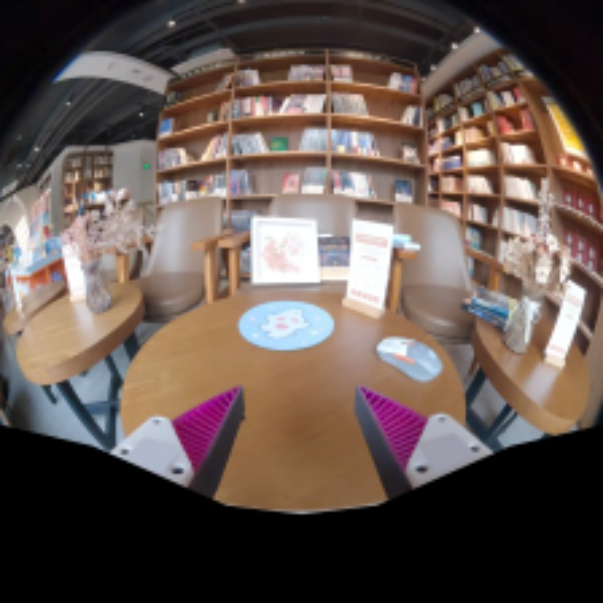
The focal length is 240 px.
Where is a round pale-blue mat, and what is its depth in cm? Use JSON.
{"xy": [286, 324], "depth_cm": 50.0}
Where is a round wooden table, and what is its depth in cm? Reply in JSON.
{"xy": [297, 378], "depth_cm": 35.1}
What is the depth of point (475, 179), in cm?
194.8
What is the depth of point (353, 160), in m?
1.796
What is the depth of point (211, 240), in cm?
85.7
